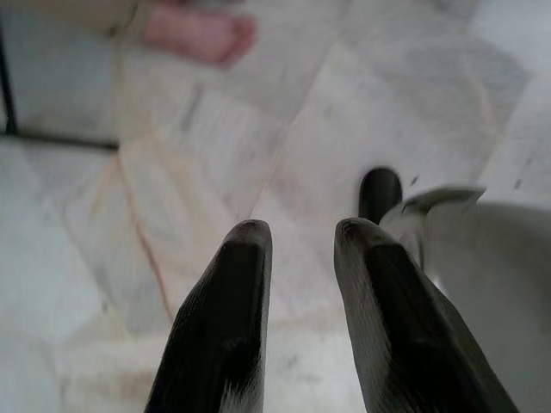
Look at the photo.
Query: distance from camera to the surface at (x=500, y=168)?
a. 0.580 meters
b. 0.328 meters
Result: a
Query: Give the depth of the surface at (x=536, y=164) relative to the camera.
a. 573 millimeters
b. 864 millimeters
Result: a
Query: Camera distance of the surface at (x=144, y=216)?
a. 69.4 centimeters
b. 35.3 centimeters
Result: a
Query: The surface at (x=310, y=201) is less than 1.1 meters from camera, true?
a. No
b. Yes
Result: b
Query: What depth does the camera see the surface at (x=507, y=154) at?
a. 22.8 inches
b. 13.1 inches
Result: a
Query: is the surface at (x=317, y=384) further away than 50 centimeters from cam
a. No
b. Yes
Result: b
